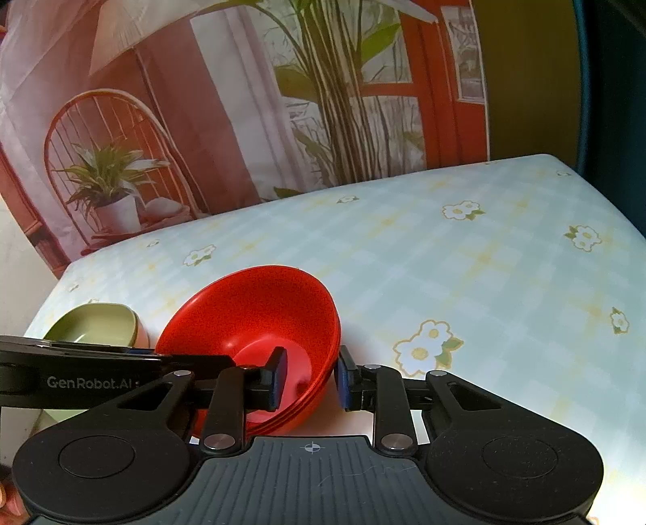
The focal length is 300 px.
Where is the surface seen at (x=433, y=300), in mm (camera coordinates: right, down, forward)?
(91, 14, 211)

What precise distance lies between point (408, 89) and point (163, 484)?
0.46 meters

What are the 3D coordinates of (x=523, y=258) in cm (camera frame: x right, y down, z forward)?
(18.2, -2.0, 21.0)

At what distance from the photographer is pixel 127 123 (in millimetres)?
412

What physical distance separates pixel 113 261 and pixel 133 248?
4.5 centimetres

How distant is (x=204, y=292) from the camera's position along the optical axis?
0.18 m

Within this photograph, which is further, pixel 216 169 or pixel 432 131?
pixel 216 169

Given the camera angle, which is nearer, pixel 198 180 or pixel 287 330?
pixel 287 330

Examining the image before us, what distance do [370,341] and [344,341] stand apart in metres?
0.02

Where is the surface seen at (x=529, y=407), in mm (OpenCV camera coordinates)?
(127, 73, 129)

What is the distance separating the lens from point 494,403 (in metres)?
0.07

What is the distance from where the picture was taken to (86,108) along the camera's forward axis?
0.38 meters

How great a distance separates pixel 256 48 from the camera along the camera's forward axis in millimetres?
325

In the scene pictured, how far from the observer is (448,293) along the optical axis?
0.694ft

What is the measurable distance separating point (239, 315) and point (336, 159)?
1.113 feet

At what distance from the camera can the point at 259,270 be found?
0.18m

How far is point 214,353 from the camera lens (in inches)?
7.15

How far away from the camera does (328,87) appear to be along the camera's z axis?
35.9cm

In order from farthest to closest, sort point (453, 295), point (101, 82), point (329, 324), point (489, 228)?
point (101, 82) > point (489, 228) > point (453, 295) > point (329, 324)

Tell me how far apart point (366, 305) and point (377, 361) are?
51mm

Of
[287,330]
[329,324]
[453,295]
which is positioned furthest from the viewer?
[453,295]

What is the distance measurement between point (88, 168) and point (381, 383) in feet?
2.25

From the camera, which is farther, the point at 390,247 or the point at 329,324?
the point at 390,247
